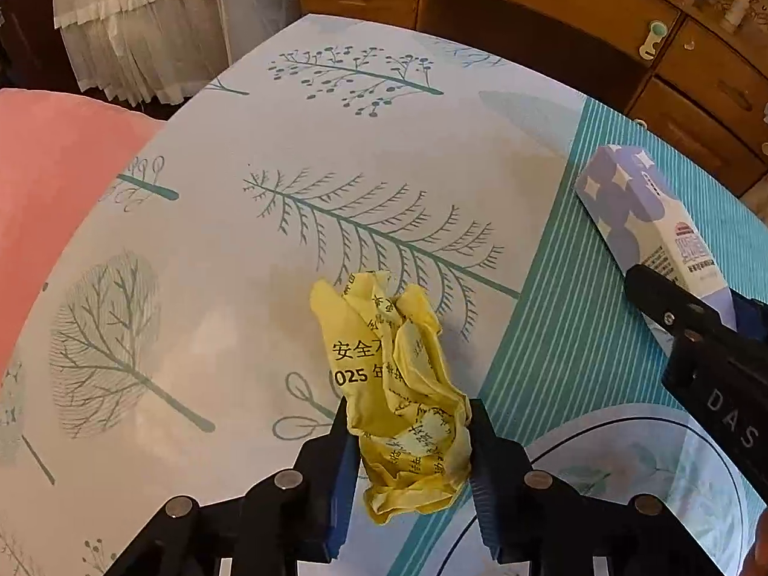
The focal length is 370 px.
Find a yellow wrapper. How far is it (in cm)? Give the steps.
Position in the image: (395, 389)
Opposite edges: (347, 404), (449, 376)
Apparent span = √((449 − 347)² + (404 − 376)²) = 106 px
Physical span ≈ 2.9 cm
Depth = focal length × physical span ÷ apparent span = 370 × 2.9 ÷ 106 = 10.1 cm
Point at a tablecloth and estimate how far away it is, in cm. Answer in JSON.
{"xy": [202, 244], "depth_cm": 15.9}
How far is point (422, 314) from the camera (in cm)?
10.9
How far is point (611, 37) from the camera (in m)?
0.45
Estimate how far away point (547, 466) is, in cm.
13.2
